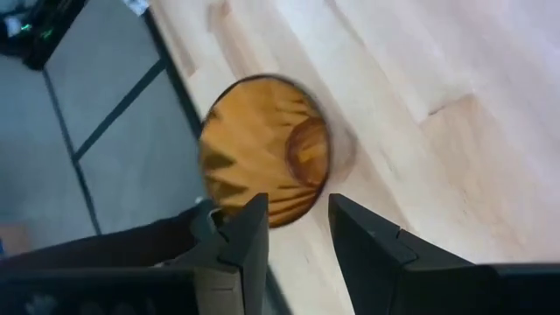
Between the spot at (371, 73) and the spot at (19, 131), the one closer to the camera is the spot at (371, 73).
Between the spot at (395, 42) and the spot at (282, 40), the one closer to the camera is the spot at (395, 42).
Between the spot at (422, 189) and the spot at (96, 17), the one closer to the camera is the spot at (422, 189).
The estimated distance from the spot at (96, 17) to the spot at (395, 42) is 442 mm.
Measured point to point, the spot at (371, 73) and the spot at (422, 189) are 103 mm apart.
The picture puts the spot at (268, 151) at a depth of 164 mm.
